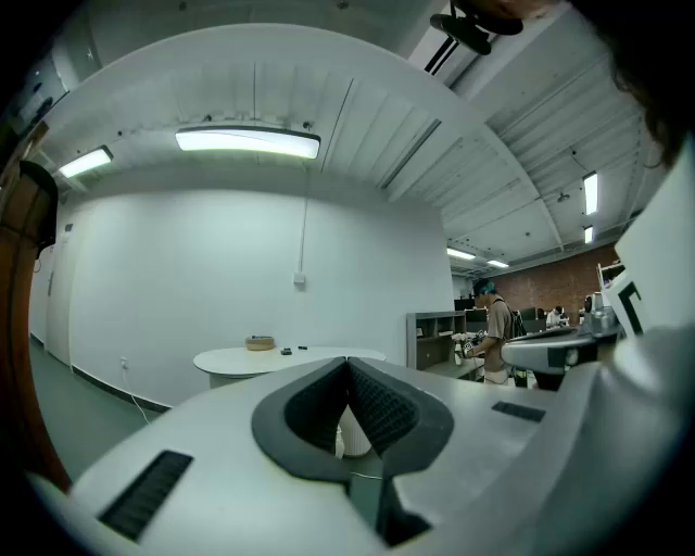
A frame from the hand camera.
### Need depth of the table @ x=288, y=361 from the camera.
I'd estimate 0.90 meters.

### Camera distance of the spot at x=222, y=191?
1.32 meters.

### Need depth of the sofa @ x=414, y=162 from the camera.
I can't tell, because I don't see any sofa.

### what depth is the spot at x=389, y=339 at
That's 1.63 meters.

